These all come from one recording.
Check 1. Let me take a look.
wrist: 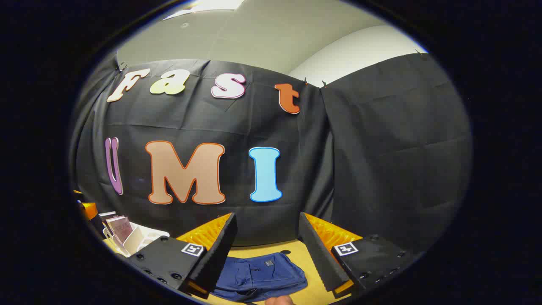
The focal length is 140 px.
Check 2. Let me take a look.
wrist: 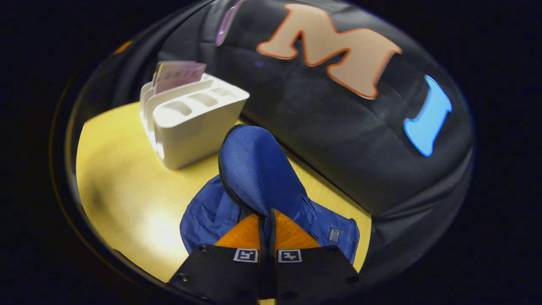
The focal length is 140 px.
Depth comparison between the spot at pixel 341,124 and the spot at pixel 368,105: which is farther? The spot at pixel 341,124
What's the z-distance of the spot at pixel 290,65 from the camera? ~0.355 m
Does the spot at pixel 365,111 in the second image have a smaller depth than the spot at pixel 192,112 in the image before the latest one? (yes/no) Yes
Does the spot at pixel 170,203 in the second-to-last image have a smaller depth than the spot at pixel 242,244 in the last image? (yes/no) No
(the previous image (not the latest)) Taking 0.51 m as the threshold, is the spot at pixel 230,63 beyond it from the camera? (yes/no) Yes
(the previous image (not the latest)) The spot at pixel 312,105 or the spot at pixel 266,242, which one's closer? The spot at pixel 266,242
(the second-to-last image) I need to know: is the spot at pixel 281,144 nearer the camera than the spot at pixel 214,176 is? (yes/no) No
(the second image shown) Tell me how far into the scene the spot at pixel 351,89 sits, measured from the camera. ~0.306 m
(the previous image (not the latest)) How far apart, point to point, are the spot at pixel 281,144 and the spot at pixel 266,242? ~0.654 m
